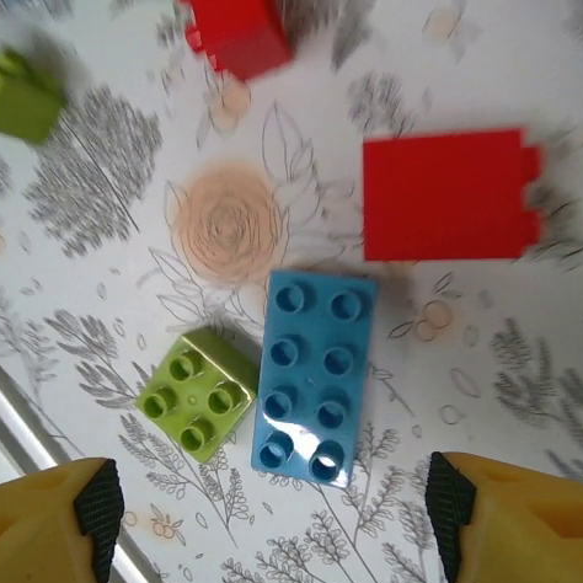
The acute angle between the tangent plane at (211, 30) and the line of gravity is 85 degrees.
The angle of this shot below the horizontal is 77 degrees.
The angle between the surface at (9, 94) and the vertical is 2 degrees.
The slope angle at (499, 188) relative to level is 0 degrees.
